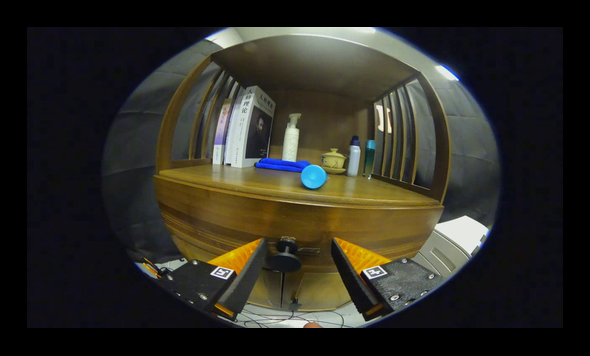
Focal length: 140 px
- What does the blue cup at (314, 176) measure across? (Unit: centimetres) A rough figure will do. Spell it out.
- three centimetres
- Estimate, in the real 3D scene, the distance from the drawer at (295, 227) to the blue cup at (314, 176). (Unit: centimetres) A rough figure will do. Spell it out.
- seven centimetres
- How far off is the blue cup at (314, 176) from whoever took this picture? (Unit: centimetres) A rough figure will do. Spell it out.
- seventeen centimetres
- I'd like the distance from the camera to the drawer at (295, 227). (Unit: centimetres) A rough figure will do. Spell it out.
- fifteen centimetres
